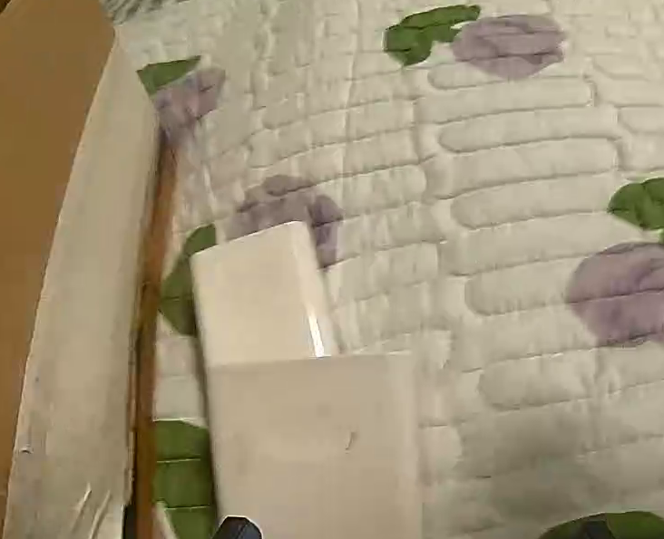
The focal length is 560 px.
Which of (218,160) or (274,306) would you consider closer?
(274,306)

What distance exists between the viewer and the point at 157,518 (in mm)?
146

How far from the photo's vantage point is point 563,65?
0.622 ft

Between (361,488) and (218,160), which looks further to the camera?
(218,160)

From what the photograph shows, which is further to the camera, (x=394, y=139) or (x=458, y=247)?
(x=394, y=139)

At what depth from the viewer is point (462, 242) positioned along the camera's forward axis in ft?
0.54

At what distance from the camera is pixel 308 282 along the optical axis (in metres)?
0.16

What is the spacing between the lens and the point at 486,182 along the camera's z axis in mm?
173

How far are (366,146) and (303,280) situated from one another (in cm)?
5.8

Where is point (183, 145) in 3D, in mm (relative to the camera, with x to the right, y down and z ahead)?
(-63, -54, 227)

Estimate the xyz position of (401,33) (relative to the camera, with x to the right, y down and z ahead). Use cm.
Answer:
(2.5, -9.8, 21.5)

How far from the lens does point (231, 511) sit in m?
0.12

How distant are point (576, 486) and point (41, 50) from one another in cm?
17.9

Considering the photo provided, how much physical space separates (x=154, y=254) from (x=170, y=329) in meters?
0.03

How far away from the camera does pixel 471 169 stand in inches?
6.92

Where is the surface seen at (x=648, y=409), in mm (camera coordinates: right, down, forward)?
(78, 33, 119)

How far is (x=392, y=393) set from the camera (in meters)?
0.12

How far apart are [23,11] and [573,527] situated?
0.19 meters

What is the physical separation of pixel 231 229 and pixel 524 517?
0.445ft

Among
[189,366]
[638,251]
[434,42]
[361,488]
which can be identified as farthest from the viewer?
[434,42]

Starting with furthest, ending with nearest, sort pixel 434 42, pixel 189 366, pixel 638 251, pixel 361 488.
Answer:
pixel 434 42 > pixel 189 366 > pixel 638 251 > pixel 361 488

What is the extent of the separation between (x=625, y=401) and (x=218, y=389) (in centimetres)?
10.0

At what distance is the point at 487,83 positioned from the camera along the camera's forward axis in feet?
0.63
